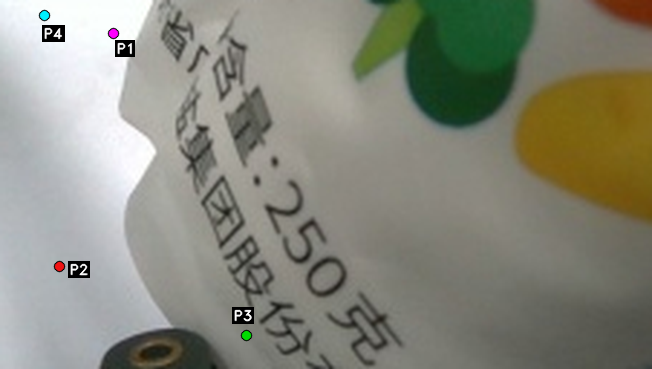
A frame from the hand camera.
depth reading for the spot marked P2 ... 15.0 cm
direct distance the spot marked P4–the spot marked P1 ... 2.6 cm
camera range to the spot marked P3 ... 7.6 cm
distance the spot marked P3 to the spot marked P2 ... 9.0 cm
